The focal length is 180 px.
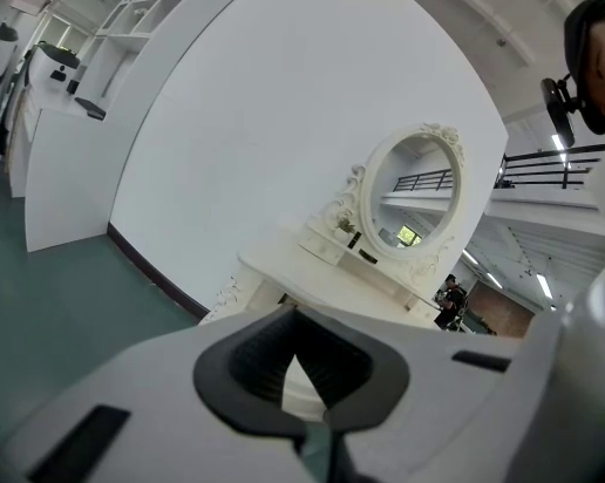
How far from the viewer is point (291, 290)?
1.258 ft

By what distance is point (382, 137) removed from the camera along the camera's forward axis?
682 mm

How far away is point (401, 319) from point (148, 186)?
4.529 feet

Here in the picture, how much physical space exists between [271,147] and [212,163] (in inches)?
11.68

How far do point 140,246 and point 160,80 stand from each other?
1.000 m

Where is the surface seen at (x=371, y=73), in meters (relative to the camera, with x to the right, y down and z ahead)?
(0.345, -0.792, 0.595)

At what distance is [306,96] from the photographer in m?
0.642

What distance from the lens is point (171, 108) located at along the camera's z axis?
64.7 cm

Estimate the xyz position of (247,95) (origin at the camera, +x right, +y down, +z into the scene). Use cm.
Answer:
(-25.5, -68.3, 64.1)

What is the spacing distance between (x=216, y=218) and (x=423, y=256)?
1035 millimetres

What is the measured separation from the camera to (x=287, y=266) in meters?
0.457

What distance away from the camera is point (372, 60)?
57.3cm

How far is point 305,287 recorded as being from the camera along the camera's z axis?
40.5 cm

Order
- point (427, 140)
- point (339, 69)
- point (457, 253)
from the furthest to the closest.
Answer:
point (457, 253)
point (427, 140)
point (339, 69)

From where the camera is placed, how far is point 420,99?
616 millimetres

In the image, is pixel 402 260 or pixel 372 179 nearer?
pixel 372 179

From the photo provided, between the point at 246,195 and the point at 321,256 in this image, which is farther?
the point at 246,195
